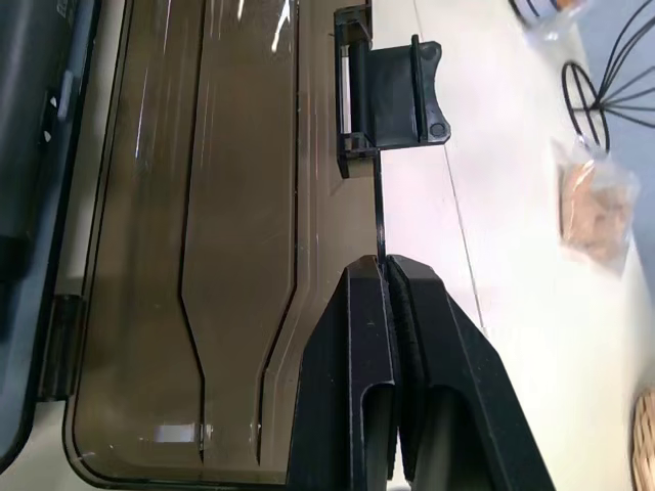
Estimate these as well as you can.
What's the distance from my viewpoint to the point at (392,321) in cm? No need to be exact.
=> 7
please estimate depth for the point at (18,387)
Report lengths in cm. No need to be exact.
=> 11
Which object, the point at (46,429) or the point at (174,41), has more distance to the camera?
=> point at (174,41)
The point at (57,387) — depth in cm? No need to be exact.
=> 11
